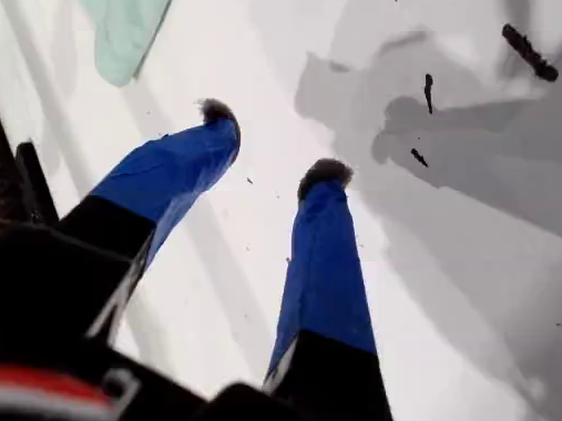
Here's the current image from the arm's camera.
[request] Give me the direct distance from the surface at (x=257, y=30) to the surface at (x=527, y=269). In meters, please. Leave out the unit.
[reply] 0.116
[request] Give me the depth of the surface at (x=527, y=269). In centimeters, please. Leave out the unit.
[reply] 13.1
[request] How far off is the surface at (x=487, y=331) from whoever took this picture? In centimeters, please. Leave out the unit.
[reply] 14.6
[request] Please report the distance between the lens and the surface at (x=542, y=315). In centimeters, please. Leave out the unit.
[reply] 13.1
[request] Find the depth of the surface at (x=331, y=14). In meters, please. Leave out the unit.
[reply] 0.158
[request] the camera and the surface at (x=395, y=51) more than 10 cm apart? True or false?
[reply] true
